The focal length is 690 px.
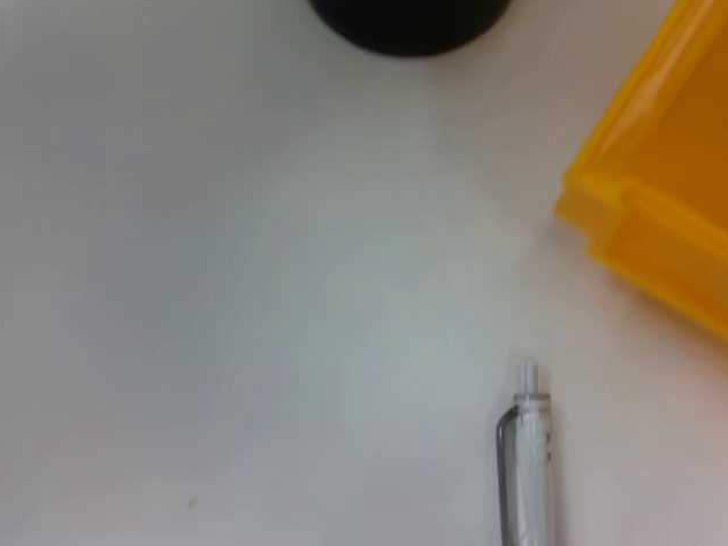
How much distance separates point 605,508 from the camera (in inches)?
8.00

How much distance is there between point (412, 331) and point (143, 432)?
0.087 m

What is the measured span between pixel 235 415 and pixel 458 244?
0.291 feet

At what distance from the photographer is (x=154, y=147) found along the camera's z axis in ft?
0.782

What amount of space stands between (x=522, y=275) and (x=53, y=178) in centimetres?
15.8

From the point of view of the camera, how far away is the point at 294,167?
0.236 metres

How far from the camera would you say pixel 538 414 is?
0.671ft

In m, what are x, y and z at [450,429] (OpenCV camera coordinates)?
(0.026, 0.047, 0.210)

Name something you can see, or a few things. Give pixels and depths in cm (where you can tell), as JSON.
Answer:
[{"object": "white desk", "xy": [248, 309], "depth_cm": 22.1}, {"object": "clear pen", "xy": [526, 469]}, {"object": "yellow bin", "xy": [667, 216], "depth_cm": 16.4}]

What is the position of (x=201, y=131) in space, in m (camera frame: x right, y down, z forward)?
(-0.055, -0.048, 0.240)

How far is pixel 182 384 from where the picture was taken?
214mm

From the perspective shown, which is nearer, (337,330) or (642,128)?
(642,128)

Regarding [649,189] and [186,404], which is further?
[186,404]

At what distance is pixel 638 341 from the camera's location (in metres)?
0.217

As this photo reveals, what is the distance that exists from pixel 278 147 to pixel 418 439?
107 mm

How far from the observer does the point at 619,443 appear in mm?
208

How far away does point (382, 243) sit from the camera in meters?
0.228
